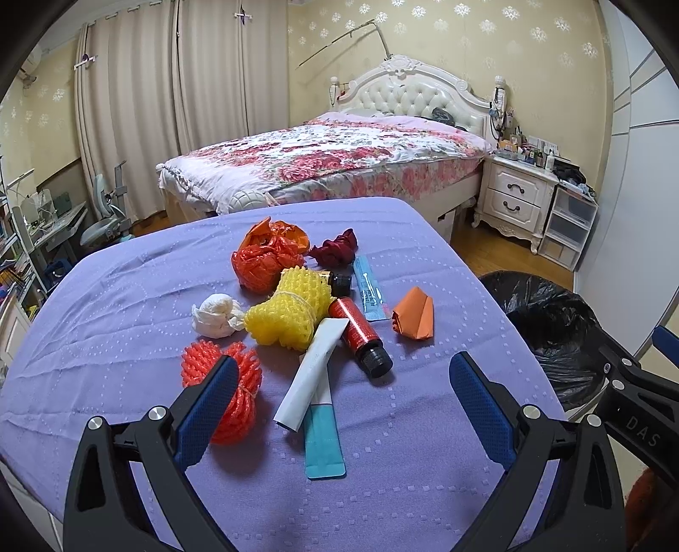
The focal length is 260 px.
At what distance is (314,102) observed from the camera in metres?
2.668

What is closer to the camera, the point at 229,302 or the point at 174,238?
the point at 229,302

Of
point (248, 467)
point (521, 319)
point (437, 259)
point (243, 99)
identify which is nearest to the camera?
point (248, 467)

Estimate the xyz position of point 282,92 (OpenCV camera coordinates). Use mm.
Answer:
(-738, -2343, 2466)

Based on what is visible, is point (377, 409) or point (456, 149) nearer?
point (377, 409)

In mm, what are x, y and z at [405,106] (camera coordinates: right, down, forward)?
(561, -1610, 1895)

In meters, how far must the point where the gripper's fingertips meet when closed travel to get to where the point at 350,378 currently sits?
0.063

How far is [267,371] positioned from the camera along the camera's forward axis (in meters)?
0.190

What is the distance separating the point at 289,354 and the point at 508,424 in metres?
0.171

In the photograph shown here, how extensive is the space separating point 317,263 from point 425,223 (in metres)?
0.183

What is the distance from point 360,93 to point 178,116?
187.0 cm

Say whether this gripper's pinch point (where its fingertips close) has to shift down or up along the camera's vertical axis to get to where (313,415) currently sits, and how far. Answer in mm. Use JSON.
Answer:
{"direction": "down", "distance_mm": 49}

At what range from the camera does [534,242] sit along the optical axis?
4.657ft

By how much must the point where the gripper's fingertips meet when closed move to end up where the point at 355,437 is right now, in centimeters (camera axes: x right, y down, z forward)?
(0.8, 6.3, 1.7)

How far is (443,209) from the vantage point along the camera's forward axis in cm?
129.7

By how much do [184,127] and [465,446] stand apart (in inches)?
117.17

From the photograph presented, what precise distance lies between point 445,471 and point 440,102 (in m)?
2.368

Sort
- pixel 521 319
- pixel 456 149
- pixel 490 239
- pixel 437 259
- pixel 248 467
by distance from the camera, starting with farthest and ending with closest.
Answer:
pixel 490 239 > pixel 456 149 > pixel 521 319 > pixel 437 259 > pixel 248 467

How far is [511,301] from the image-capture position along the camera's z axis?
0.389m

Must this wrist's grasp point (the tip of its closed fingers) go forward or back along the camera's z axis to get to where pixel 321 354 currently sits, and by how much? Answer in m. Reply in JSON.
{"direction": "forward", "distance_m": 0.043}

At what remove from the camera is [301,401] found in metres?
0.148

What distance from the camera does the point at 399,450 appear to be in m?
0.138

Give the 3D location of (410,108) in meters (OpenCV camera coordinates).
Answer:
(0.597, -1.575, 1.879)

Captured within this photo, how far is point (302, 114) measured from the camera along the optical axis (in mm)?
2822

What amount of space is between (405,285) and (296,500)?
0.711 feet

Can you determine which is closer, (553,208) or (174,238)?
(174,238)

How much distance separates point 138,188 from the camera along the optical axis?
1.899 m
